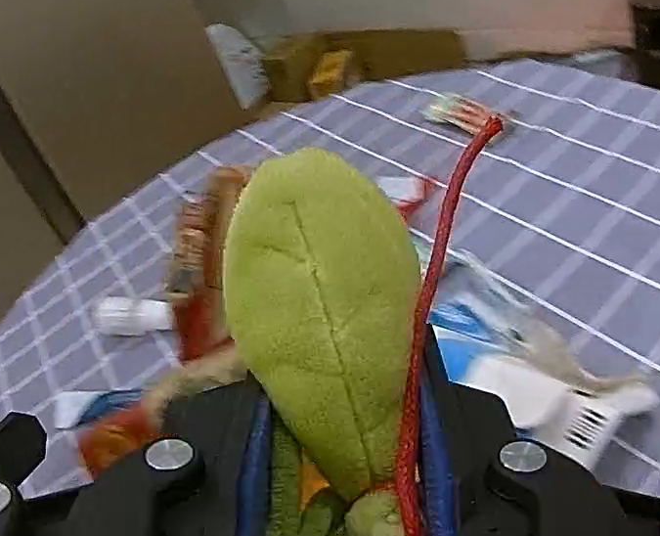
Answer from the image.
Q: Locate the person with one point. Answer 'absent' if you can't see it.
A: absent
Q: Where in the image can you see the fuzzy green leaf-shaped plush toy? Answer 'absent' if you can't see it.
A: <320, 312>
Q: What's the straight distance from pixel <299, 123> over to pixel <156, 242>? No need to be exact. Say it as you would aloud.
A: Fifteen centimetres.
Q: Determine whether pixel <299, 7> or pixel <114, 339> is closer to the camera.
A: Pixel <114, 339>.
